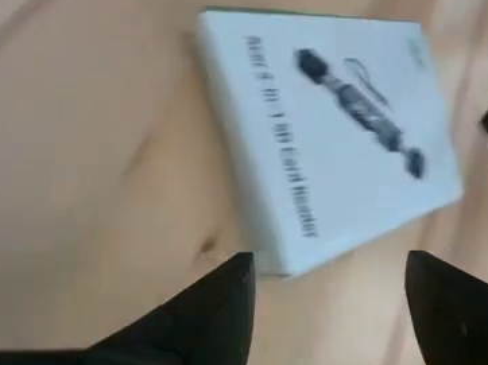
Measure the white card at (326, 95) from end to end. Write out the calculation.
Physical span ≈ 8.5 cm
Edges: (305, 15), (366, 242)
Span in the image = √((366 − 305)² + (242 − 15)²) = 235 px
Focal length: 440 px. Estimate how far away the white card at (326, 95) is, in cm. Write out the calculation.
Distance = focal length × physical span / span in the image = 440 × 8.5 / 235 = 15.9 cm
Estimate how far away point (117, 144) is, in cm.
12.5
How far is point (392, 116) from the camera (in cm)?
18.0
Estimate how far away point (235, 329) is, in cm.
8.2
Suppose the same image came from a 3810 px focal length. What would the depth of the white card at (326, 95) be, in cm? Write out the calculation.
Distance = focal length × physical span / span in the image = 3810 × 8.5 / 235 = 137.8 cm
